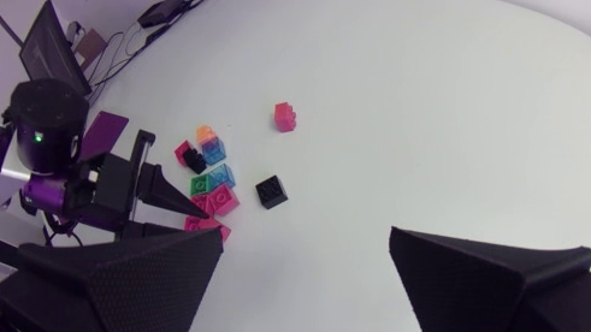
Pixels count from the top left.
Does the camera see the spot at column 323, row 224 at a greater distance than the spot at column 131, row 45?
=> no
If I'm looking through this camera, how far away is the spot at column 158, row 179?
=> 24.3 centimeters
Going by depth from the camera, is the spot at column 334, row 73 the nearer one relative to the spot at column 331, row 21?
=> yes
Guess how far the spot at column 356, row 88 is from the lens.
=> 40.7 centimeters
Compute the norm of the vector from the spot at column 158, row 179 to the spot at column 98, row 137.
=> 59.3 centimeters
How far is the spot at column 98, row 137 from me, looking through this camera?
=> 63.5 centimeters
